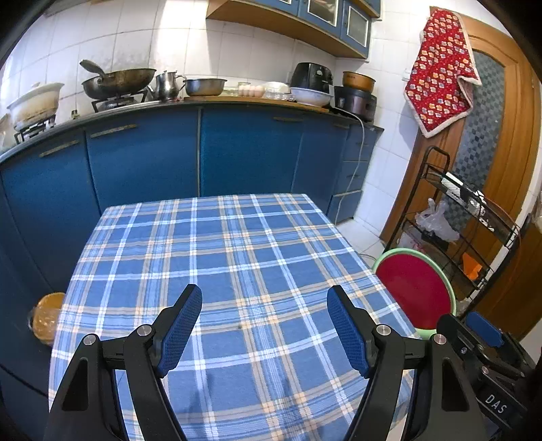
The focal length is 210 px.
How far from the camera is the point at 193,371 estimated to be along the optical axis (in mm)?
195

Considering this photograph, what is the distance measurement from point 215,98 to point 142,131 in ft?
0.856

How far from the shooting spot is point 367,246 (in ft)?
4.453

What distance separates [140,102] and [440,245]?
4.160ft

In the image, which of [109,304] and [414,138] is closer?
[109,304]

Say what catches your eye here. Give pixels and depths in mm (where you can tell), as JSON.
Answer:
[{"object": "wooden door", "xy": [501, 142]}, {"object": "orange container", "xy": [47, 319]}, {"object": "wok", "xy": [119, 81], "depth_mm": 444}, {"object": "blue plaid tablecloth", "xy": [220, 251], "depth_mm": 367}]

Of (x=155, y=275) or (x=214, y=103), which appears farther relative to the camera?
(x=214, y=103)

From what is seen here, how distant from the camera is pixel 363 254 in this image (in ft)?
4.196

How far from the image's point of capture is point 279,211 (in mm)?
504

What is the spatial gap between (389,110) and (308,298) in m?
1.455

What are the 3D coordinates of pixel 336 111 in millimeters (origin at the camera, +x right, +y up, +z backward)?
(433, 743, -1090)

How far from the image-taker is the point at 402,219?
25.32 inches

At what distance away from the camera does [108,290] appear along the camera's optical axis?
0.257 metres

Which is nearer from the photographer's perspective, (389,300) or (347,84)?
(389,300)

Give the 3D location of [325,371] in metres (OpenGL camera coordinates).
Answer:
(0.072, -0.172, -0.209)

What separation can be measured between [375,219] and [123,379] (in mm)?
1674

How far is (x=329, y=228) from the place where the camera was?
1.530 ft

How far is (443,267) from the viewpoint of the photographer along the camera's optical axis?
1.585ft
